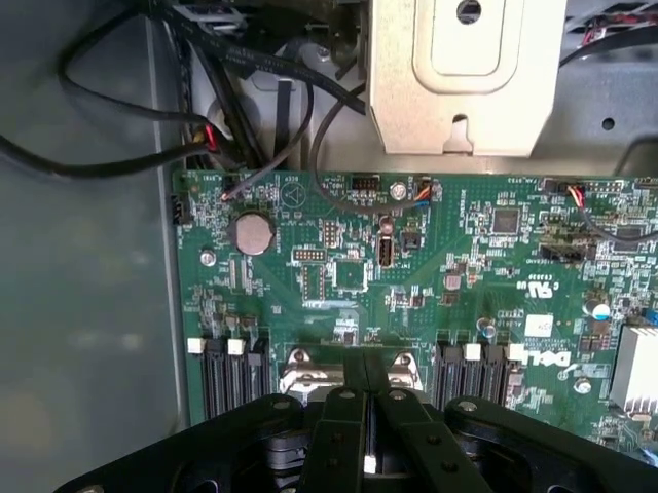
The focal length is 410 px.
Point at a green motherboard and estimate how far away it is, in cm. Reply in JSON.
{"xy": [489, 274], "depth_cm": 19.8}
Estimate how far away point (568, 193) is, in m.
0.17
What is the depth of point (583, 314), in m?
0.20
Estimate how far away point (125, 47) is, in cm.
15.8
